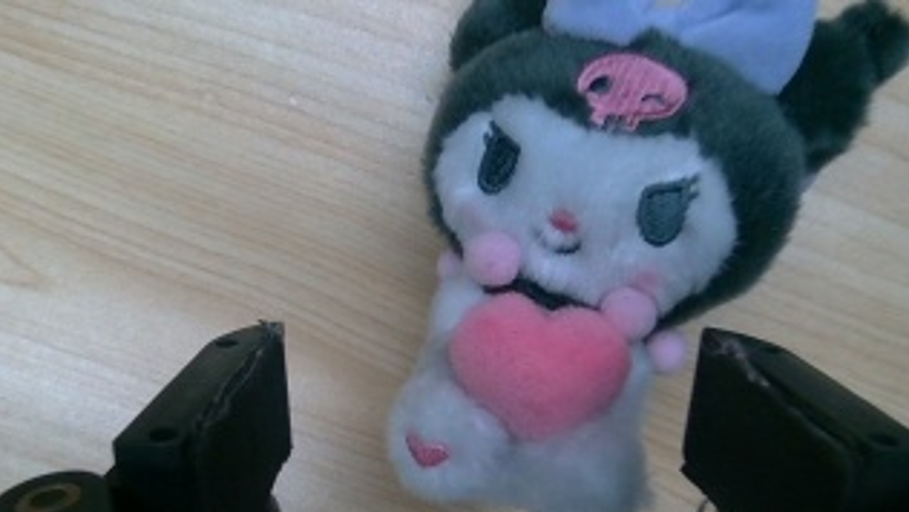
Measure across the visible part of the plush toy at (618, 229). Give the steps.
True span ≈ 6.4 cm
Endpoints: (434, 120), (731, 296)
Span in the image = √((731 − 434)² + (296 − 120)²) = 345 px
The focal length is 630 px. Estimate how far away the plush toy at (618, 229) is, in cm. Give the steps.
Distance = focal length × true span ÷ span in the image = 630 × 6.4 ÷ 345 = 11.7 cm
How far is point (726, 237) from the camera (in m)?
0.111
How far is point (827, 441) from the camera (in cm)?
7.2
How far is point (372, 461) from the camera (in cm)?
15.9
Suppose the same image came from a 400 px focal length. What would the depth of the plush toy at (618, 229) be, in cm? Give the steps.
Distance = focal length × true span ÷ span in the image = 400 × 6.4 ÷ 345 = 7.4 cm
